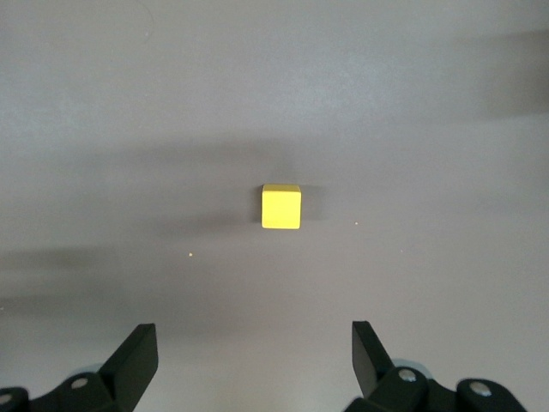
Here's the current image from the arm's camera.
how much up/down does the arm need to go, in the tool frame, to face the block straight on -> Up 2.9 centimetres.
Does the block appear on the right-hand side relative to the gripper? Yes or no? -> Yes.
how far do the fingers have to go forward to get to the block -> 26.6 centimetres.
